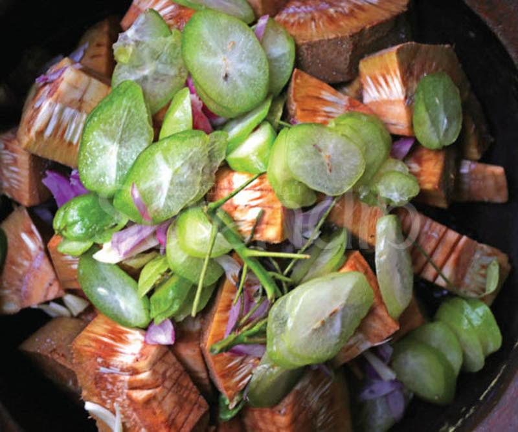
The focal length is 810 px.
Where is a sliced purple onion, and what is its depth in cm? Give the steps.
Location: (140, 203)
Endpoints: (131, 185), (148, 221)
Span in the image = √((148 − 131)² + (221 − 185)²) = 40 px
Physical span ≈ 1.3 cm
Distance = focal length × physical span ÷ span in the image = 810 × 1.3 ÷ 40 = 26.3 cm
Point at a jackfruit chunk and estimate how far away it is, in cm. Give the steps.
Location: (373, 319)
Endpoints: (359, 251), (361, 352)
Span in the image = √((361 − 359)² + (352 − 251)²) = 101 px
Physical span ≈ 3.6 cm
Distance = focal length × physical span ÷ span in the image = 810 × 3.6 ÷ 101 = 28.9 cm
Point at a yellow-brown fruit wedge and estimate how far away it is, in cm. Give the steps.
Location: (225, 362)
Endpoints: (222, 282), (231, 403)
Span in the image = √((231 − 222)² + (403 − 282)²) = 121 px
Physical span ≈ 4.4 cm
Distance = focal length × physical span ÷ span in the image = 810 × 4.4 ÷ 121 = 29.5 cm
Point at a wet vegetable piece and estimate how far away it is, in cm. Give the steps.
Location: (114, 139)
Endpoints: (93, 191), (135, 83)
Span in the image = √((135 − 93)² + (191 − 83)²) = 116 px
Physical span ≈ 4.0 cm
Distance = focal length × physical span ÷ span in the image = 810 × 4.0 ÷ 116 = 27.9 cm
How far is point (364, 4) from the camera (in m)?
0.296
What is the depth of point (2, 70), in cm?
31.9
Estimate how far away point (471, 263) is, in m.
0.304
